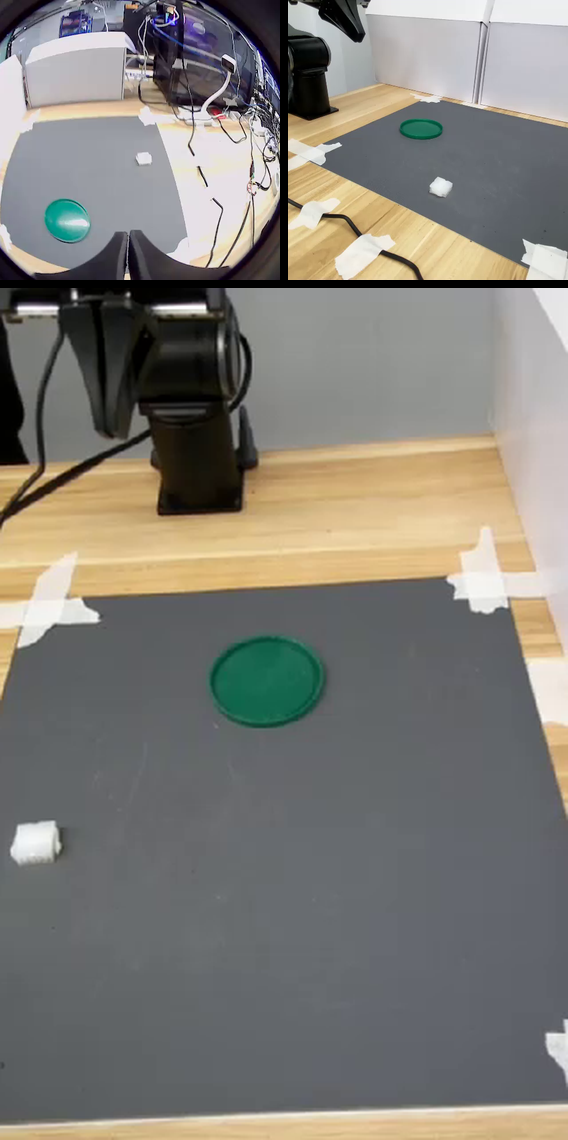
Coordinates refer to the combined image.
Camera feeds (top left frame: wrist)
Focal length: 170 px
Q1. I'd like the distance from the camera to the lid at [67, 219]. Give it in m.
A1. Close to 0.216 m.

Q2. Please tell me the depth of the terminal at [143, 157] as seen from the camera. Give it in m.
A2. I'd say 0.331 m.

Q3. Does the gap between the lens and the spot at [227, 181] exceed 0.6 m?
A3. no

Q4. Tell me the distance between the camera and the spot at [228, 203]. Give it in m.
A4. Roughly 0.266 m.

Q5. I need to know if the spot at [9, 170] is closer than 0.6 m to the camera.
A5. yes

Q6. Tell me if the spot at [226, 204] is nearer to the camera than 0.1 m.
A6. no

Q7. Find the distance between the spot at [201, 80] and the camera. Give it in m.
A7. The camera is 0.459 m from the spot at [201, 80].

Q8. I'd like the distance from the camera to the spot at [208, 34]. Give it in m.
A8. About 0.320 m.

